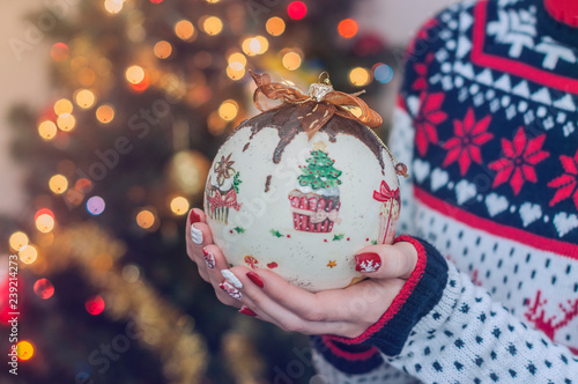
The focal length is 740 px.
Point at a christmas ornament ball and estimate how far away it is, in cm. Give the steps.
Position in the image: (302, 198)
Edge pixels: (207, 186), (399, 207)
Size in the image = sqrt((399 - 207)^2 + (207 - 186)^2) = 193 px
Actual size ≈ 12.0 cm
Depth = focal length * actual size / size in the image = 740 * 12.0 / 193 = 46.0 cm
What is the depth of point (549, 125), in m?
0.544
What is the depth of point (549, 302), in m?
0.537
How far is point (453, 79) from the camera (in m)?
0.587
